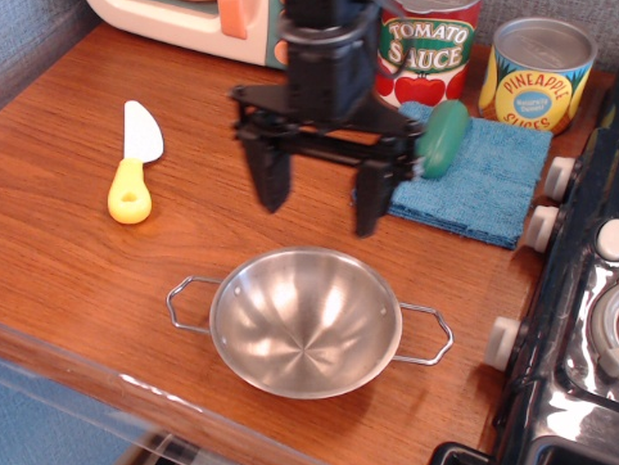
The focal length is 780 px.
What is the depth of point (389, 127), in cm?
36.2
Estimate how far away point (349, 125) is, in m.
0.37
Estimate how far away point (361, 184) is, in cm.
37.9
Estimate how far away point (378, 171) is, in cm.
36.9
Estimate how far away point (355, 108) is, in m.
0.38
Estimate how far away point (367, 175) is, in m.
0.37
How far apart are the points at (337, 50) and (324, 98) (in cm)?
2.5
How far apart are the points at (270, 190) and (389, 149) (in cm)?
7.5
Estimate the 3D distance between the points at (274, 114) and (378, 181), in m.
0.07
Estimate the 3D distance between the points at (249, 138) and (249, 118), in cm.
1.2
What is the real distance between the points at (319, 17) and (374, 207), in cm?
9.6
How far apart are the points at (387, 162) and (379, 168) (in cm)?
0.5
